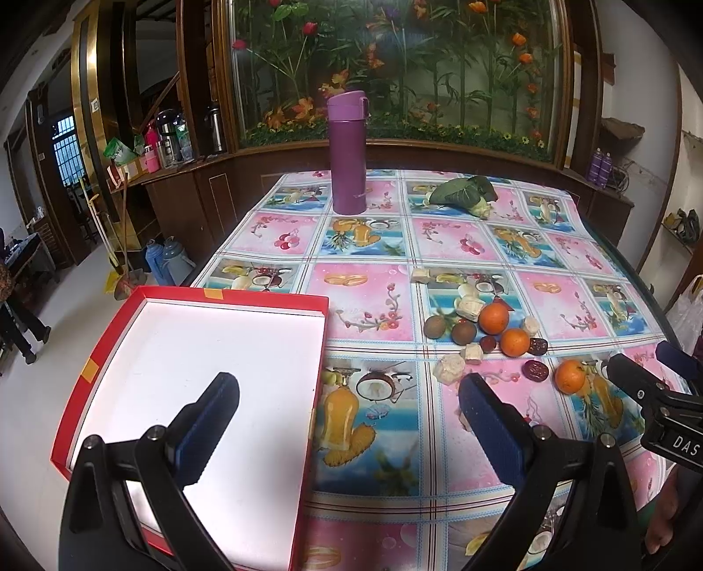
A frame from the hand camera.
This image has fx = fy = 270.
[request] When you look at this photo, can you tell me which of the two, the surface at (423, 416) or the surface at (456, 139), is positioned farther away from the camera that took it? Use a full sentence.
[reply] Between the surface at (423, 416) and the surface at (456, 139), the object deeper in the scene is the surface at (456, 139).
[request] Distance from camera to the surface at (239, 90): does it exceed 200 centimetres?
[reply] No
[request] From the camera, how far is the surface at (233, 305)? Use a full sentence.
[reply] Relative to the camera, the surface at (233, 305) sits at a depth of 29.0 centimetres.
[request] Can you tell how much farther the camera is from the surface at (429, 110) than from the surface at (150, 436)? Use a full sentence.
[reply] Behind the surface at (150, 436), at a greater camera distance, sits the surface at (429, 110), by 101.8 centimetres.
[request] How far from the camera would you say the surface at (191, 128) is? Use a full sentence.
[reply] The range from the camera to the surface at (191, 128) is 111.9 centimetres.
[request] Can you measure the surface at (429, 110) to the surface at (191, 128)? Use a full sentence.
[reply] As the crow flies, the surface at (429, 110) to the surface at (191, 128) is 129.6 centimetres.
